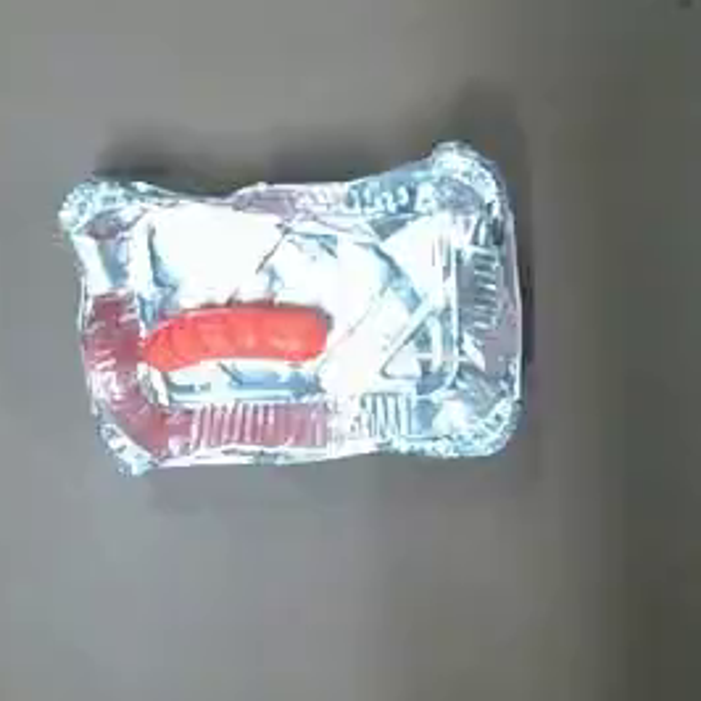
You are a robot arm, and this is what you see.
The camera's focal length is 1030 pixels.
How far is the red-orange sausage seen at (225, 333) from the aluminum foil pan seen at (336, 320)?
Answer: About 6cm.
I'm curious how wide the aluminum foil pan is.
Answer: About 14cm.
